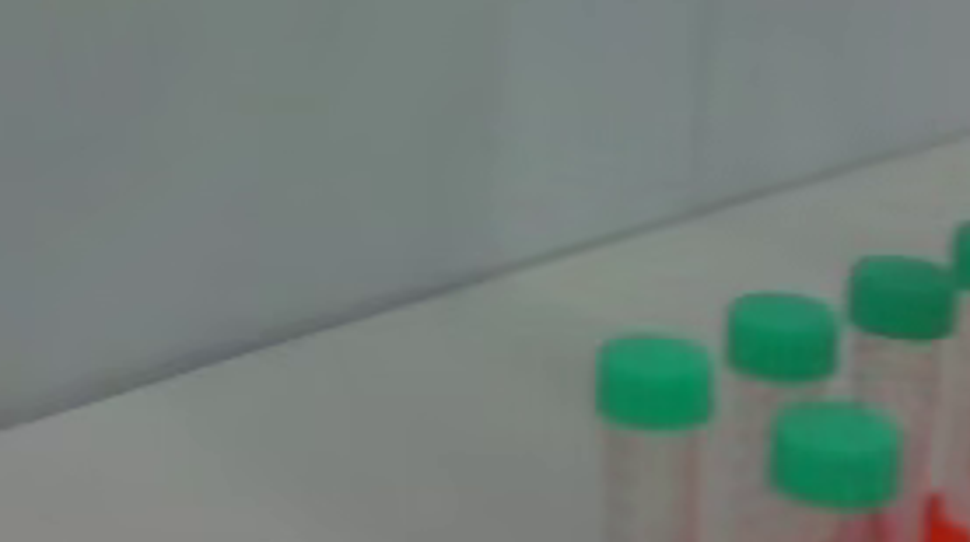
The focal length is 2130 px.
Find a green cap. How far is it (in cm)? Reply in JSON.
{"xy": [838, 452], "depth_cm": 34.5}
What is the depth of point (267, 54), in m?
0.654
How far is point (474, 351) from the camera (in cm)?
67.8
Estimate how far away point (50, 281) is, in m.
0.623
